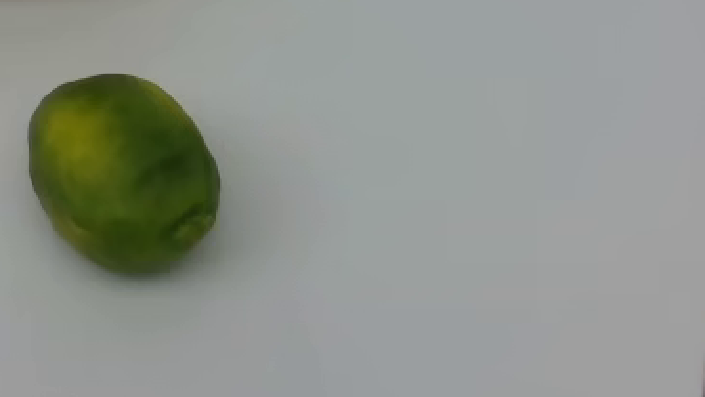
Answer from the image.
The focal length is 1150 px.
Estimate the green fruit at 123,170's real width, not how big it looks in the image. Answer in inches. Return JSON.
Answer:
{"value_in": 2.4}
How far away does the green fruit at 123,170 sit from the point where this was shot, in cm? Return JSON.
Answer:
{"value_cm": 39.2}
